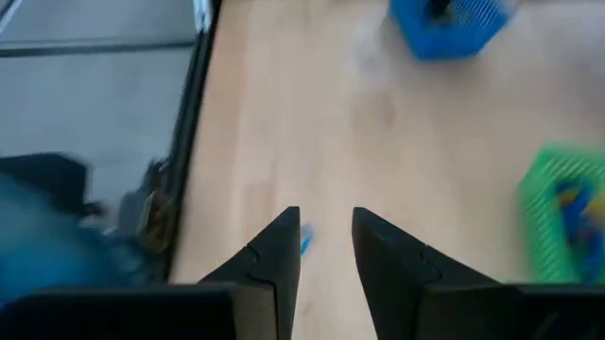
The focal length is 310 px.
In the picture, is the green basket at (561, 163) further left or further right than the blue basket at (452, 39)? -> right
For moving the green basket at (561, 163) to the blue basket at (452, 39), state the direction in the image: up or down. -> up
